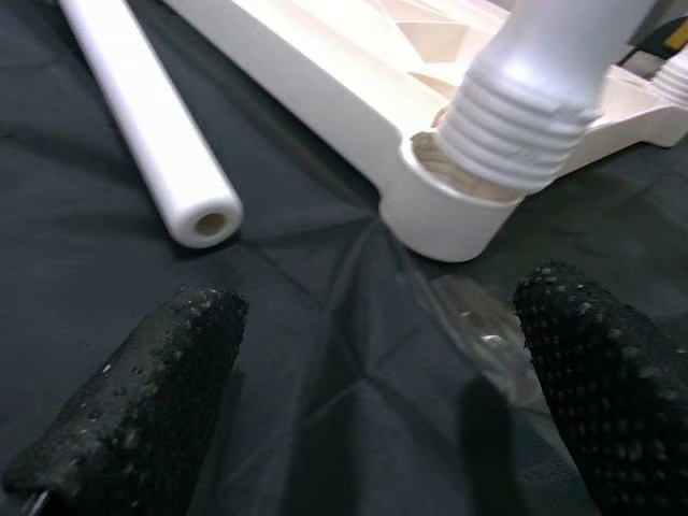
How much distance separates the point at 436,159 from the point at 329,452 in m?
0.117

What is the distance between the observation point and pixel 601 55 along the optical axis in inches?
5.28

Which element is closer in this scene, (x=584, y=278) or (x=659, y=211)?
(x=584, y=278)

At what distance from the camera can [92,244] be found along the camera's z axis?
5.85 inches

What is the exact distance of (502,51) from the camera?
0.143 meters

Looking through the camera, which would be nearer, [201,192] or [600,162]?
[201,192]

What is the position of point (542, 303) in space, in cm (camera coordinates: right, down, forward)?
(4.0, 1.0, 8.9)

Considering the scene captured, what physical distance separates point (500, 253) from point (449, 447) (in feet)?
0.368

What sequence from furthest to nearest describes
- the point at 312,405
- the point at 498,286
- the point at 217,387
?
the point at 498,286 → the point at 312,405 → the point at 217,387

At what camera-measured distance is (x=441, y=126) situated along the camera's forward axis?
0.169 m

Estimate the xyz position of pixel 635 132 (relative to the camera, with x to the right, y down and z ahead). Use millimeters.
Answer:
(241, -104, 363)

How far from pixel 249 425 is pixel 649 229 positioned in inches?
11.17

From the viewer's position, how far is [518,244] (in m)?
0.224

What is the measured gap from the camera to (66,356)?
0.386 feet

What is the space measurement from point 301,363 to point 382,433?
0.105ft

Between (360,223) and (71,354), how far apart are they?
119 mm

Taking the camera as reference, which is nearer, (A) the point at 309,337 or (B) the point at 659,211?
(A) the point at 309,337

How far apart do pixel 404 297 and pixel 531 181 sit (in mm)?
63

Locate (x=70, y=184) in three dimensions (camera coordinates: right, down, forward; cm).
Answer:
(-10.6, -2.8, 16.7)

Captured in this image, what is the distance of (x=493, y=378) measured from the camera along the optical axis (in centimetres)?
14.9

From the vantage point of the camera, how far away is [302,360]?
138mm

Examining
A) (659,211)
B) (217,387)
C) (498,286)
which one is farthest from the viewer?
(659,211)

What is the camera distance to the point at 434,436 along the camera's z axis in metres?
0.129
